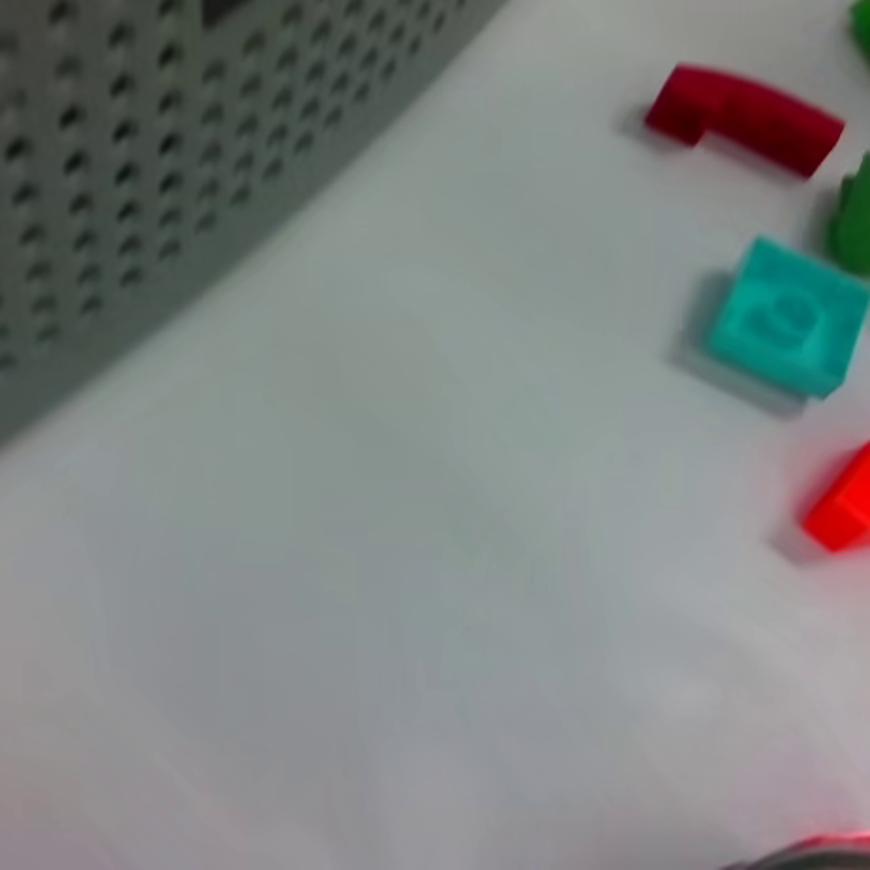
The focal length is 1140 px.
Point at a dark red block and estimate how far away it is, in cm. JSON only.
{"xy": [745, 117], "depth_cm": 31.4}
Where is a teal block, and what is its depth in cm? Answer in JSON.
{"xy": [788, 321], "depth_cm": 27.9}
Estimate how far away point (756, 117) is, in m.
0.312
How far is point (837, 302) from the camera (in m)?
0.283
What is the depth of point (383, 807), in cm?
22.4
